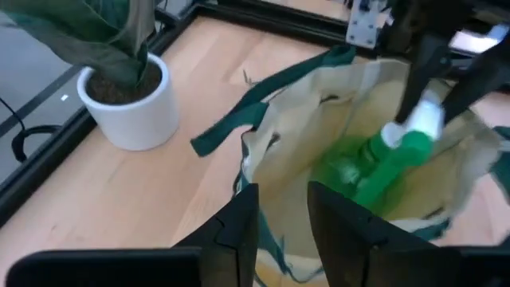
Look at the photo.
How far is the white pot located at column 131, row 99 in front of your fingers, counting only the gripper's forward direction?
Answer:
0.171 m
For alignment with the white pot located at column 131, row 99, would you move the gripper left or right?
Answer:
Left
